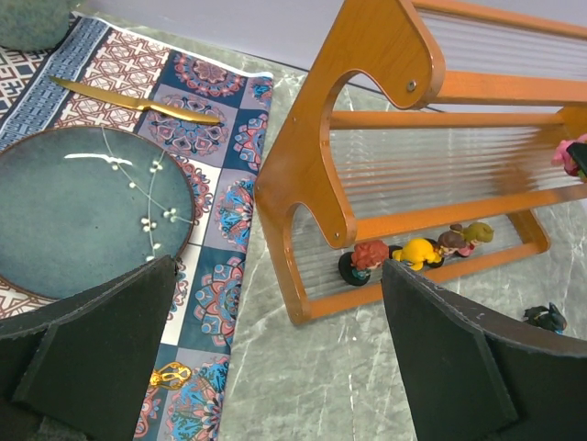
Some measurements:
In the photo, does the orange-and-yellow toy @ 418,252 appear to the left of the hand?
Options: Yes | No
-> No
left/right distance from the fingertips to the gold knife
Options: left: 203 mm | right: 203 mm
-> left: 203 mm
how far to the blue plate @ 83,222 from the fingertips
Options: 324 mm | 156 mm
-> 324 mm
